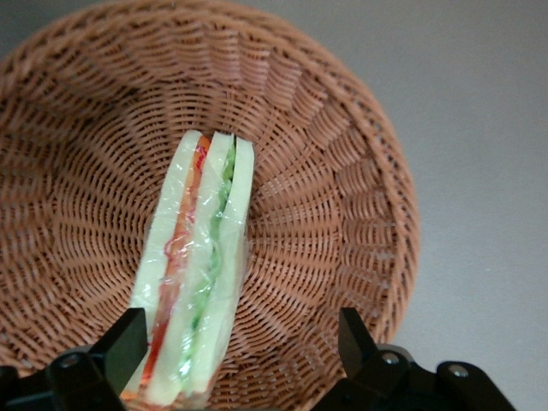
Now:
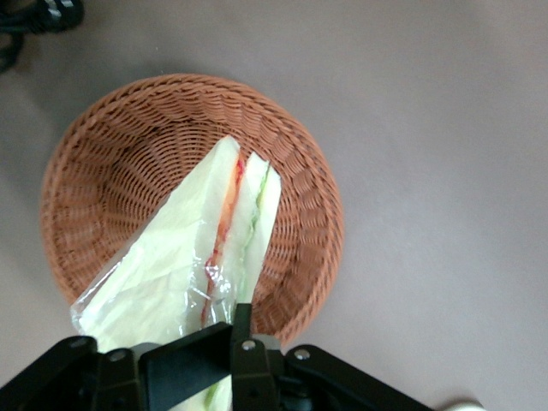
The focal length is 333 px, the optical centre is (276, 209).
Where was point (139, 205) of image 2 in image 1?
[107, 206]
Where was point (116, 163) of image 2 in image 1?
[73, 142]
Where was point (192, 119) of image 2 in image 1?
[189, 78]
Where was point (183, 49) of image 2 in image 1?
out of view
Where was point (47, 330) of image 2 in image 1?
out of view
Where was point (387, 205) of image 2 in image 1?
[462, 214]
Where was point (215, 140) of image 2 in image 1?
[223, 112]
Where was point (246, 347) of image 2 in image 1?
on the gripper
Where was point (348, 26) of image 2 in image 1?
out of view
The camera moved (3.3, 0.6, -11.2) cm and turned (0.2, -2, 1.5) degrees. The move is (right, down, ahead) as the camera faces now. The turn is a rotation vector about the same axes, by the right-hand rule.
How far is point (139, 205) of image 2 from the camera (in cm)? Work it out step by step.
Match in image 1: (107, 206)
Lens distortion: small
With the camera's turn undone = (107, 206) rotated by (-0.2, 2, -1.5) degrees = (121, 211)
Disparity in x = 121 − 139 = -18 px
Pixels from centre = 121 − 276 = -155 px
Depth = (focal length × move right − pixels from centre × move ahead) / disparity = (333 × 3.3 − (-155) × (-11.2)) / (-18) = (1098.9 − 1736) / (-18) = -637.1 / (-18) = 35.4 cm
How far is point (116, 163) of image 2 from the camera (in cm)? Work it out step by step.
Match in image 1: (73, 142)
Lens distortion: small
With the camera's turn undone = (73, 142) rotated by (-0.2, 2, -1.5) degrees = (87, 150)
Disparity in x = 87 − 116 = -29 px
Pixels from centre = 87 − 276 = -189 px
Depth = (focal length × move right − pixels from centre × move ahead) / disparity = (333 × 3.3 − (-189) × (-11.2)) / (-29) = (1098.9 − 2116.8) / (-29) = -1017.9 / (-29) = 35.1 cm
